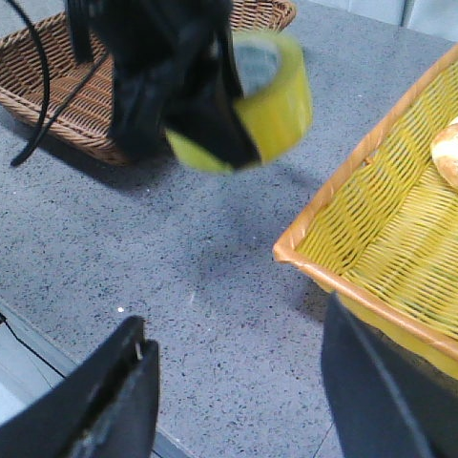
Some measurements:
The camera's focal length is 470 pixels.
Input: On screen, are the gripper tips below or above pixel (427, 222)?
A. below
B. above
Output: A
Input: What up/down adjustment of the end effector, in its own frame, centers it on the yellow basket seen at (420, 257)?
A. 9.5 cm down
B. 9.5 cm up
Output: A
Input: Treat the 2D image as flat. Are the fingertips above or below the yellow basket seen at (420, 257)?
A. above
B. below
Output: B
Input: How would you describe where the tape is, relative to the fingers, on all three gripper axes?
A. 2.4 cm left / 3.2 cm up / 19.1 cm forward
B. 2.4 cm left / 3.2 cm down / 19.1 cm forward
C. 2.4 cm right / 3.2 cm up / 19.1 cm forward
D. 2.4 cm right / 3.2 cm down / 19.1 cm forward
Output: C
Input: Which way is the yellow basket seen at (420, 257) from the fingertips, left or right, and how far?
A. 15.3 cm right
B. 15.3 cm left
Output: A
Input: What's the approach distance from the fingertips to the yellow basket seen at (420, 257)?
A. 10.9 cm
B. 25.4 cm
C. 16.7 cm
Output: B
